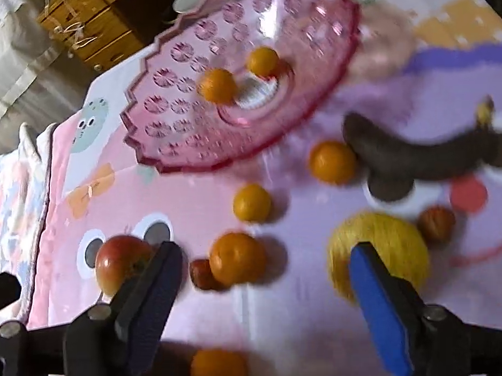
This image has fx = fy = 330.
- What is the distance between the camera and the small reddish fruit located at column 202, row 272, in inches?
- Looks like 10.4in.
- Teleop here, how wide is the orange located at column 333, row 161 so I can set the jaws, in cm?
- Approximately 4.2cm.
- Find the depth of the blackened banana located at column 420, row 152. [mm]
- About 231mm from the camera.
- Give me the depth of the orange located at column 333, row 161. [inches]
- Roughly 10.0in.
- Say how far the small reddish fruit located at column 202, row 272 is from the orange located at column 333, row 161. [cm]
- Around 14.4cm, point to point.
